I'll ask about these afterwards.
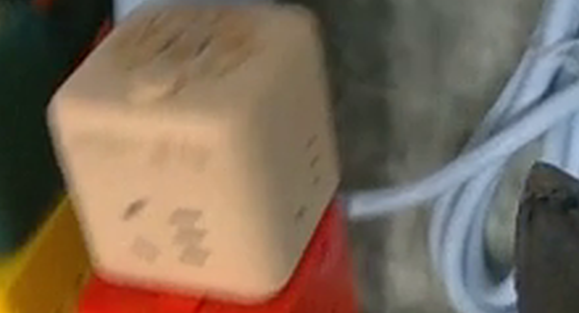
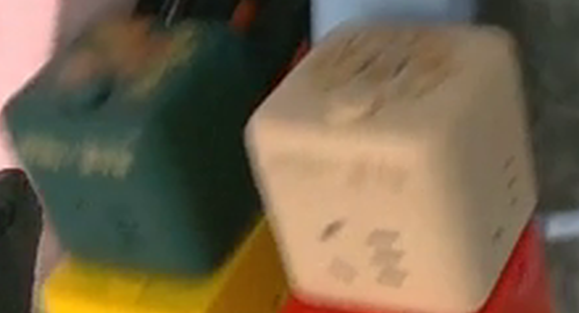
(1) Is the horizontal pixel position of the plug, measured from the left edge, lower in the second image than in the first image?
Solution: No.
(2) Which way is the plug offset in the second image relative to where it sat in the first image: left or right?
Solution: Right.
